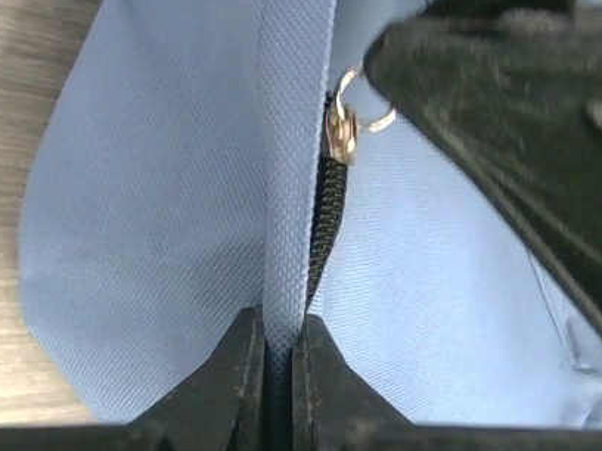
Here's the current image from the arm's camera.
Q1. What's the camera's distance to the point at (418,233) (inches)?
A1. Somewhere near 8.9 in.

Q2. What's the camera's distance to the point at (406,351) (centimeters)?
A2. 23.7 cm.

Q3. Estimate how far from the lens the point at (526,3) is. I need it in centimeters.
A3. Roughly 10.1 cm from the viewpoint.

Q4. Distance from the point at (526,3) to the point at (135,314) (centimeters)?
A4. Somewhere around 11.8 cm.

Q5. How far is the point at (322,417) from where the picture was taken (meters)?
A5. The camera is 0.084 m from the point at (322,417).

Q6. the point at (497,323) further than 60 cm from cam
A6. No.

